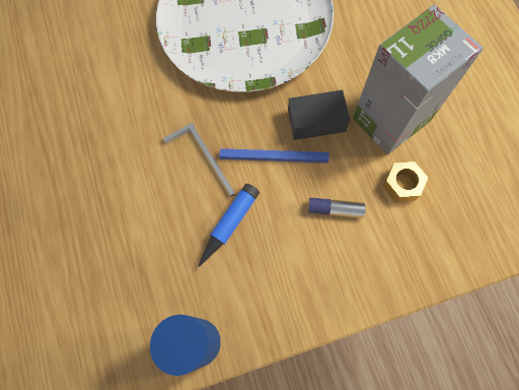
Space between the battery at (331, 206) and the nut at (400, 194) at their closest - 3 cm
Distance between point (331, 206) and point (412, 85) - 13 cm
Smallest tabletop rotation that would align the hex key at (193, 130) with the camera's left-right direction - 59°
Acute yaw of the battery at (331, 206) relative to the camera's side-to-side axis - 6°
